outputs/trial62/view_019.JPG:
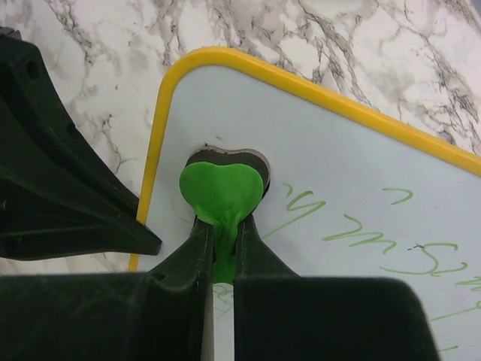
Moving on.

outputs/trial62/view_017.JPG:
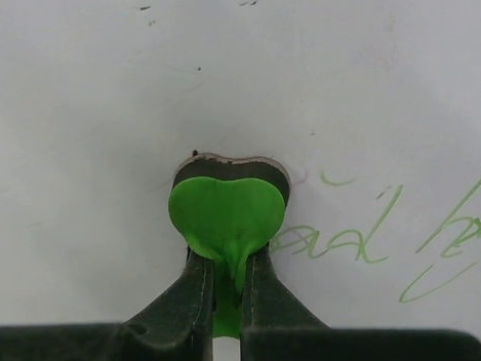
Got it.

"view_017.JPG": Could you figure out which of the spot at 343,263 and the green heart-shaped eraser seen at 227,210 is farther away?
The spot at 343,263
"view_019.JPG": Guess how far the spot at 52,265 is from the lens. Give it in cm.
About 29 cm
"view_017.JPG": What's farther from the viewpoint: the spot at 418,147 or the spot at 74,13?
The spot at 418,147
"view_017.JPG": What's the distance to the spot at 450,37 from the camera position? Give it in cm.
About 10 cm
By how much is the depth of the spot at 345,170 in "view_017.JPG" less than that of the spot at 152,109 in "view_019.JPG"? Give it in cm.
20 cm
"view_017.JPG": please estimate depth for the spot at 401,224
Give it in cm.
About 14 cm
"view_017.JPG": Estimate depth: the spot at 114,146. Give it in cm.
About 12 cm
